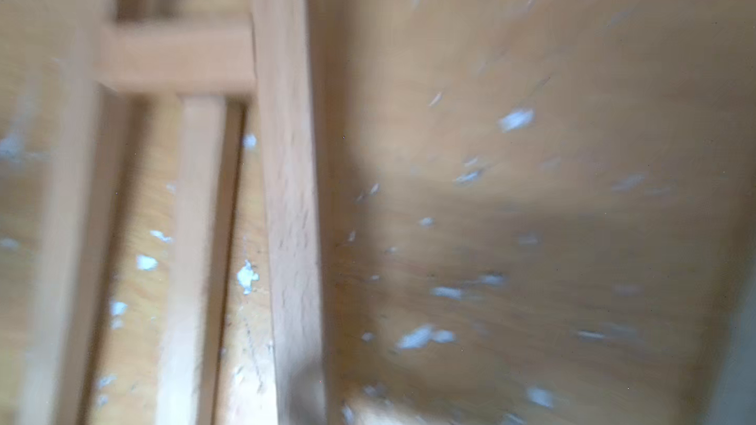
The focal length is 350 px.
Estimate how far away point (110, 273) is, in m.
0.17
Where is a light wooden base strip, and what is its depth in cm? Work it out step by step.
Pixel: (213, 118)
Endpoints: (167, 301), (224, 307)
Apparent size = √((224 - 167)² + (307 - 301)²) = 57 px
Physical size ≈ 2.5 cm
Distance from the camera = focal length × physical size / apparent size = 350 × 2.5 / 57 = 15.4 cm
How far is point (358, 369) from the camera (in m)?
0.14
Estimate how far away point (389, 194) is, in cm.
13.4
